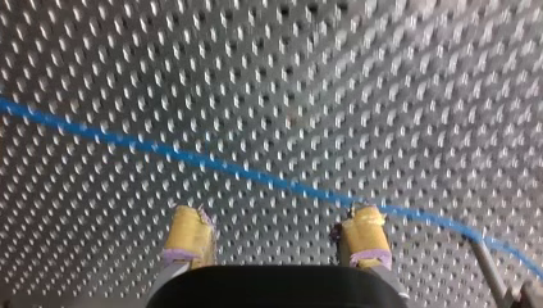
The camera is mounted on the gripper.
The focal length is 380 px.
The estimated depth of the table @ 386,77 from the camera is twenty-eight centimetres.
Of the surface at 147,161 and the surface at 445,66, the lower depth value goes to the surface at 445,66.
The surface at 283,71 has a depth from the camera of twenty-nine centimetres.
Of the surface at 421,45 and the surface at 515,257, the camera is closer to the surface at 421,45.
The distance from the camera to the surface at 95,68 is thirty centimetres.
